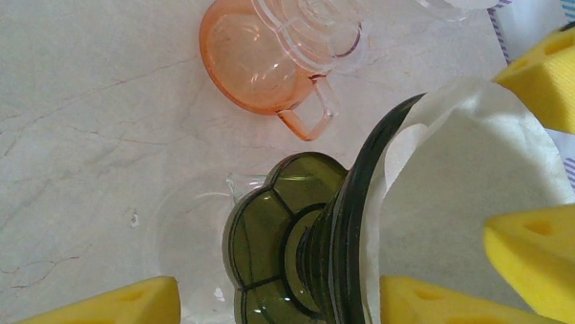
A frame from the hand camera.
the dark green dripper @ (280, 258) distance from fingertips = 6.4 centimeters.
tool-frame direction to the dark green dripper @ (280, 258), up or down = Down.
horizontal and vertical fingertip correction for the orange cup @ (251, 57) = Left: 1.9 centimeters, then up: 0.9 centimeters.
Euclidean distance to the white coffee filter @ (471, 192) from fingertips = 8.6 centimeters.
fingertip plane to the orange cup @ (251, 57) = 24.0 centimeters.
